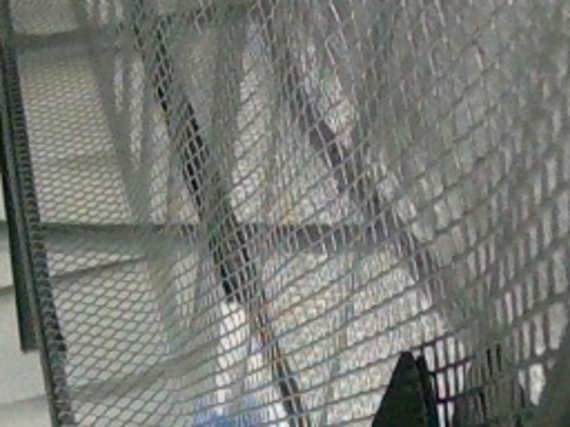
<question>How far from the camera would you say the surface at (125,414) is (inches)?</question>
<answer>Roughly 9.0 in from the viewpoint.</answer>
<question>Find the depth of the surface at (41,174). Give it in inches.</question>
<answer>Maybe 11.5 in.</answer>
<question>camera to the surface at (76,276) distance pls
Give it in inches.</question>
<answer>I'd estimate 10.3 in.</answer>
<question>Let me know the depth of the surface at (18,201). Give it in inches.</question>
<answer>That's 11.1 in.</answer>
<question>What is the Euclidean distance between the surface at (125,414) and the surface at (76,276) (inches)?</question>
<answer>roughly 2.0 in</answer>
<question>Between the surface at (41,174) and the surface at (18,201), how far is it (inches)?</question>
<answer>About 0.5 in, straight-line.</answer>
